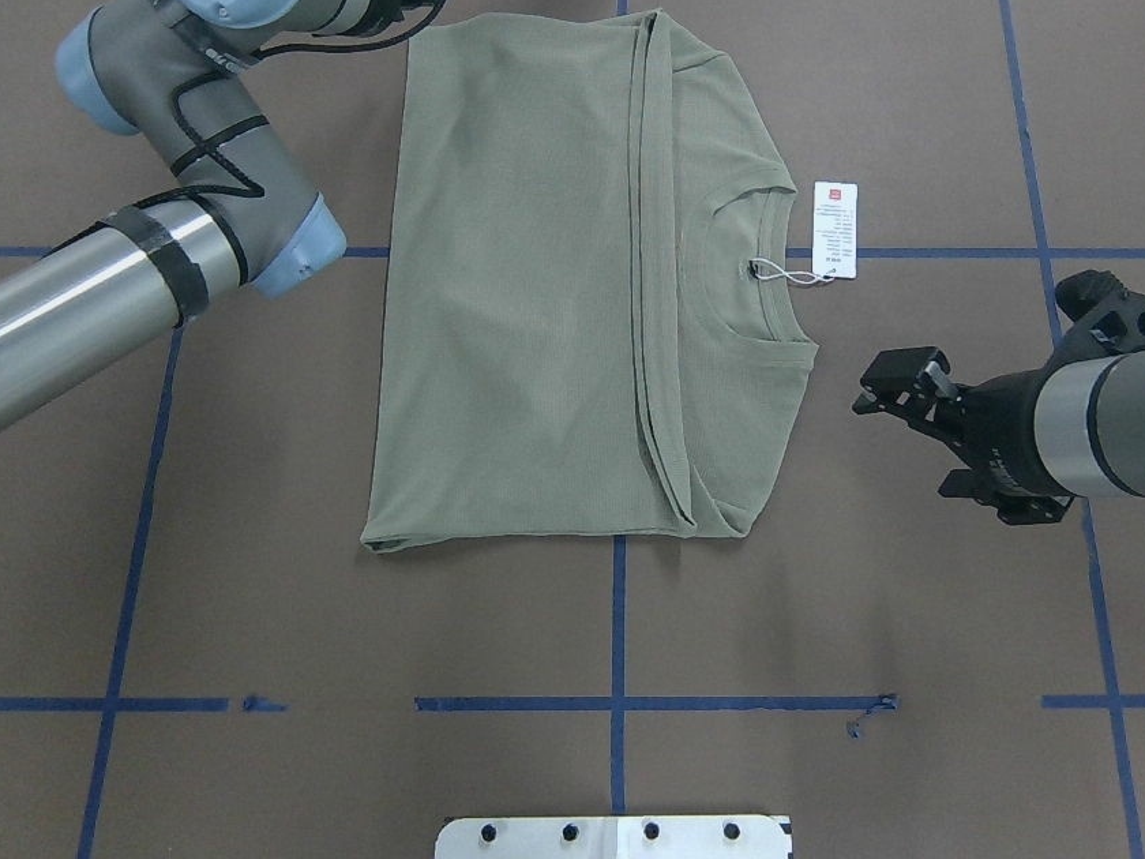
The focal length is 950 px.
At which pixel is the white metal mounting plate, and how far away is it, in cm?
(693, 836), 70.8 cm
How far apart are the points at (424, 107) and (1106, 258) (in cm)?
67.2
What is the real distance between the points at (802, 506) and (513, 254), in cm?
34.9
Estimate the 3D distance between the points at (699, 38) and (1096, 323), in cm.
56.9
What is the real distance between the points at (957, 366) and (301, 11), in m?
0.607
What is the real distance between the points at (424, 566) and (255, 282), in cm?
27.2
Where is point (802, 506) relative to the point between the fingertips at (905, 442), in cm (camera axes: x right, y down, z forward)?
-5.5, 6.5, 12.3
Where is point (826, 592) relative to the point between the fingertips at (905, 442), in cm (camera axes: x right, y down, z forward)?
-4.0, 13.1, 9.4
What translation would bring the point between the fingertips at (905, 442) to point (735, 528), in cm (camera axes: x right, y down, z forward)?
-11.5, 8.0, 10.1
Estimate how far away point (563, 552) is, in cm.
79.7
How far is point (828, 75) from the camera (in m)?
0.972
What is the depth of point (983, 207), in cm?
92.3
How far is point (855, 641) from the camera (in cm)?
77.9
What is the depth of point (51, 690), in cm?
75.7
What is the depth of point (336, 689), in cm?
75.9
